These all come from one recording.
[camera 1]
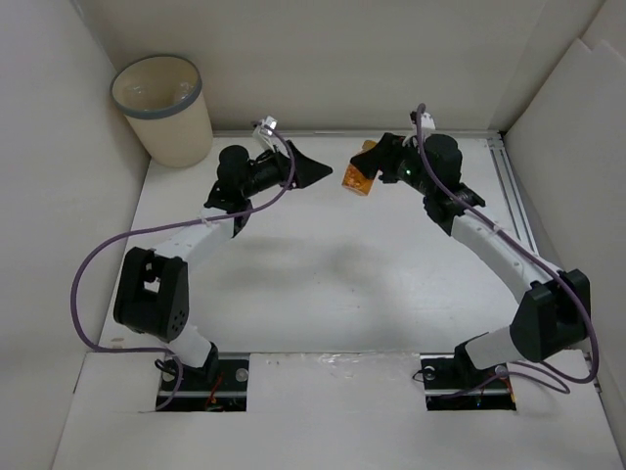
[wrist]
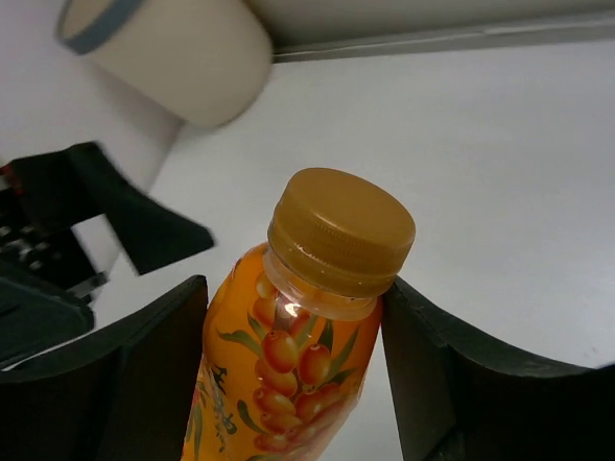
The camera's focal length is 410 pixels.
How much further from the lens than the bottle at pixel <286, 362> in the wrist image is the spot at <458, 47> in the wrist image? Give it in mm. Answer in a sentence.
Relative to the camera, the spot at <458, 47> in the wrist image is deeper than the bottle at pixel <286, 362> in the wrist image by 373 mm.
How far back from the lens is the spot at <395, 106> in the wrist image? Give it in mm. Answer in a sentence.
Looking through the camera, the spot at <395, 106> in the wrist image is about 508 mm away.
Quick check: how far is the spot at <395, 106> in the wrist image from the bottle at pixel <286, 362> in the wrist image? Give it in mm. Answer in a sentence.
The straight-line distance between the spot at <395, 106> in the wrist image and the bottle at pixel <286, 362> in the wrist image is 453 mm.
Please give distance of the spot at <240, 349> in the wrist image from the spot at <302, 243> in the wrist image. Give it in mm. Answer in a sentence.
The direct distance between the spot at <240, 349> in the wrist image and the spot at <302, 243> in the wrist image works out to 35 mm.
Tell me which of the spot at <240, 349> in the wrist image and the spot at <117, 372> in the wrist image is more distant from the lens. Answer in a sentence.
Between the spot at <240, 349> in the wrist image and the spot at <117, 372> in the wrist image, the object deeper in the scene is the spot at <240, 349> in the wrist image.
